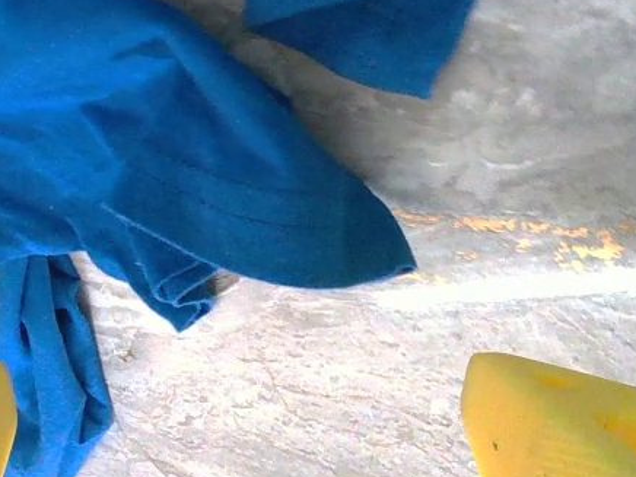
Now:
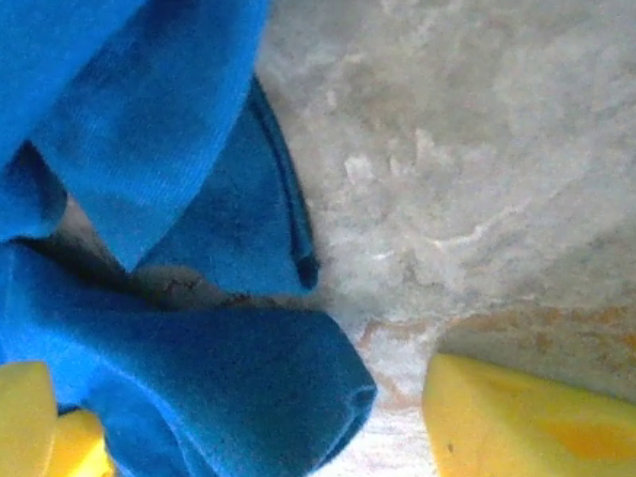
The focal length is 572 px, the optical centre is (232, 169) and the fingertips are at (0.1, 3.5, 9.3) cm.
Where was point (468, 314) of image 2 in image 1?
[479, 217]
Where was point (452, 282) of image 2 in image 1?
[482, 193]
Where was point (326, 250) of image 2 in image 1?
[390, 149]
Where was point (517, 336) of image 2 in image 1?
[506, 238]
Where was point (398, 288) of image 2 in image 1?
[435, 189]
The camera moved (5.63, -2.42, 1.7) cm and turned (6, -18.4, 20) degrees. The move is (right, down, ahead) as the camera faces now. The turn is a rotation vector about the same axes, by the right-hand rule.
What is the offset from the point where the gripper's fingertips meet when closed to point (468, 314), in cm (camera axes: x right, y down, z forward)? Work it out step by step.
Same point in image 1: (479, 217)
Lens distortion: small
Without the rotation = (479, 217) rotated by (-6, 18.4, -20) degrees = (756, 149)
Shift in x = 756 − 468 = 288 px
Pixels from centre = 756 − 232 = 524 px
Depth = (focal length × move right − pixels from centre × move ahead) ÷ shift = (572 × 5.63 − 524 × 1.7) ÷ 288 = (3220.36 − 890.8) ÷ 288 = 2329.56 ÷ 288 = 8.1 cm
Right of the camera = (x − centre x) × depth ÷ focal length = (468 − 232) × 8.1 ÷ 572 = 3.3 cm
Down from the camera = (y − centre y) × depth ÷ focal length = (314 − 169) × 8.1 ÷ 572 = 2.1 cm
From the fingertips = (right, down, depth) − fingertips = (3.3, 2.1, 8.1) − (0.1, 3.5, 9.3) = (3.2, -1.4, -1.2) cm
Between the fingers? no
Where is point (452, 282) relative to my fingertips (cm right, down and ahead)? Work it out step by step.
Same point in image 1: (482, 193)
Lens distortion: small
Without the rotation = (482, 193) rotated by (-6, 18.4, -20) degrees = (746, 120)
Shift in x = 746 − 452 = 294 px
Pixels from centre = 746 − 232 = 514 px
Depth = (focal length × move right − pixels from centre × move ahead) ÷ shift = (572 × 5.63 − 514 × 1.7) ÷ 294 = (3220.36 − 873.8) ÷ 294 = 2346.56 ÷ 294 = 8.0 cm
Right of the camera = (x − centre x) × depth ÷ focal length = (452 − 232) × 8.0 ÷ 572 = 3.1 cm
Down from the camera = (y − centre y) × depth ÷ focal length = (282 − 169) × 8.0 ÷ 572 = 1.6 cm
From the fingertips = (right, down, depth) − fingertips = (3.1, 1.6, 8.0) − (0.1, 3.5, 9.3) = (3.0, -1.9, -1.3) cm
Between the fingers? no
